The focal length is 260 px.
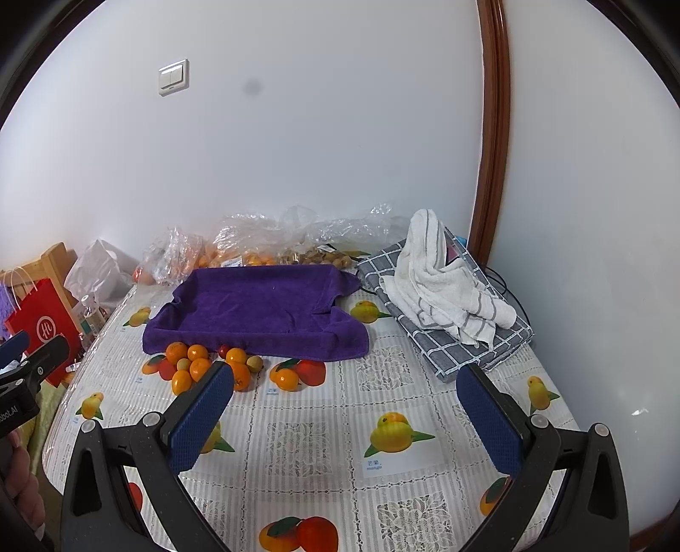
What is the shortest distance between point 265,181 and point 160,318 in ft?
1.282

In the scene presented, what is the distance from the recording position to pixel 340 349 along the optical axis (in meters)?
0.386

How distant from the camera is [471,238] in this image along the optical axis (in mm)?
678

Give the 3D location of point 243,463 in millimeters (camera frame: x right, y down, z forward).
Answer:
(-120, 207, 242)

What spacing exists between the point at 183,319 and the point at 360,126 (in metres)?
0.565

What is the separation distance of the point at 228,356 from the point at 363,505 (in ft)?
0.899

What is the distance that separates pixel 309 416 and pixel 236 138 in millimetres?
596

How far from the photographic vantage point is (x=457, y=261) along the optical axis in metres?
0.422

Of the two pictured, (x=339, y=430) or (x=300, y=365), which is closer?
(x=339, y=430)

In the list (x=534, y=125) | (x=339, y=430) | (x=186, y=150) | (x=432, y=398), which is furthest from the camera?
(x=186, y=150)

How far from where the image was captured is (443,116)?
505mm

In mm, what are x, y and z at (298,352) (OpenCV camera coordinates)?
(-71, 97, 384)

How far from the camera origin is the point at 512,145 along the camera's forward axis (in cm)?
47.0

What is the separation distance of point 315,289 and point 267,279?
0.360 feet

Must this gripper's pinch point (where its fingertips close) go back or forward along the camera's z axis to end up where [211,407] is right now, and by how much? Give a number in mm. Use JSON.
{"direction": "back", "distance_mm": 46}

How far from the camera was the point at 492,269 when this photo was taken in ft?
2.138

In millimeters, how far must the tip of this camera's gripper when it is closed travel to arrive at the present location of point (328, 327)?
263

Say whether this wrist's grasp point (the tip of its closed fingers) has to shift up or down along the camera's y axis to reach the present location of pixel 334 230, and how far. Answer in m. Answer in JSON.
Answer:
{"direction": "up", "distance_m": 0.157}

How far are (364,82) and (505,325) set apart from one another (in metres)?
0.581

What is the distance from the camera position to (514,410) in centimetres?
6.7

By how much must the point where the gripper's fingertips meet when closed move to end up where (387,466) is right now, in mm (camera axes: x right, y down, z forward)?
(47, 166, 118)

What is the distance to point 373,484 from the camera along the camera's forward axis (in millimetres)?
228

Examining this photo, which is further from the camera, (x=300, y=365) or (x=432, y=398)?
(x=300, y=365)

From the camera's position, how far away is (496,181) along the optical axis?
21.63 inches

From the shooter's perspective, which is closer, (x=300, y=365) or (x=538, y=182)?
(x=300, y=365)

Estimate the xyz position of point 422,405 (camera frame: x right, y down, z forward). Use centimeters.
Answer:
(10.3, 15.6, 31.6)

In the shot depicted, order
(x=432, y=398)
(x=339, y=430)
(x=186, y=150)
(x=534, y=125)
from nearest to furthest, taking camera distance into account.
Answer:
1. (x=339, y=430)
2. (x=432, y=398)
3. (x=534, y=125)
4. (x=186, y=150)
